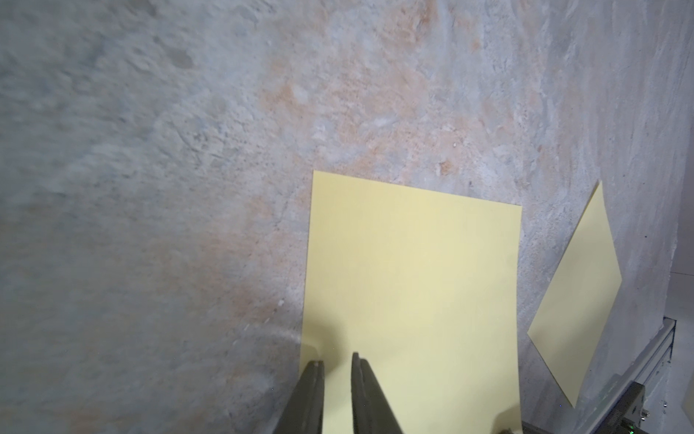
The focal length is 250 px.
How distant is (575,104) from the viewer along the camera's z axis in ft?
0.544

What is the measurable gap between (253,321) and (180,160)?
0.155ft

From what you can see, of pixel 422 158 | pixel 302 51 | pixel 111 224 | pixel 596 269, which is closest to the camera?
pixel 111 224

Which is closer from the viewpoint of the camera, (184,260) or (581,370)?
(184,260)

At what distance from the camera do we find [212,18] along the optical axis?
2.49 inches

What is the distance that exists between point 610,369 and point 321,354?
1.136 ft

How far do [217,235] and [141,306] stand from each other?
0.078ft

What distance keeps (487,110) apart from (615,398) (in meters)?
0.362

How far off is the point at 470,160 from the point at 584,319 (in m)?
0.195

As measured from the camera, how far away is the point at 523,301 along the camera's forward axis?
16.2 centimetres

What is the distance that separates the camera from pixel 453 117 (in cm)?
11.4

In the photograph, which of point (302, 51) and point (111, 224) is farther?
point (302, 51)

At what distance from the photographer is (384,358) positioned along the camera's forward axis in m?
0.102

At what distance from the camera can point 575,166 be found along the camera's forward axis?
178mm

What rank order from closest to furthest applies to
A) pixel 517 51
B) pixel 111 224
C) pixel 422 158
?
1. pixel 111 224
2. pixel 422 158
3. pixel 517 51

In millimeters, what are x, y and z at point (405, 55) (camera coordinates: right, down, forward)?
(22, -57, 97)

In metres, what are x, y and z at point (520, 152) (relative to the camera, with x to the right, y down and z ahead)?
(0.097, -0.034, 0.144)

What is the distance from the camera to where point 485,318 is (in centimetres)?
14.2

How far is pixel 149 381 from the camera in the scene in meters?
0.061

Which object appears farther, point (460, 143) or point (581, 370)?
point (581, 370)

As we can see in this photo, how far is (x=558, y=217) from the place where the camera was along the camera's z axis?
0.573 feet

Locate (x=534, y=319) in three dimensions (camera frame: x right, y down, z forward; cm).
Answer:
(12.9, 6.6, 17.2)

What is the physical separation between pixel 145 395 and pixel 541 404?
0.841 feet
